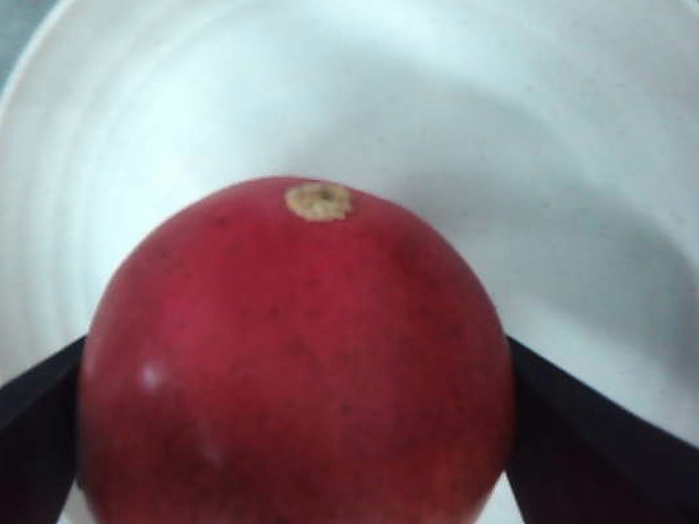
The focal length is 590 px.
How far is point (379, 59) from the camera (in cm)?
14.9
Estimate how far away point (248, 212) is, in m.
0.098
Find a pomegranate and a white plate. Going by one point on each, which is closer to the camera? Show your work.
Pomegranate: at (299, 354), depth ≈ 8.3 cm
White plate: at (120, 91), depth ≈ 16.1 cm
Depths: 8.3 < 16.1
Closer to the camera: pomegranate
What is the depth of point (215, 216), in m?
0.100
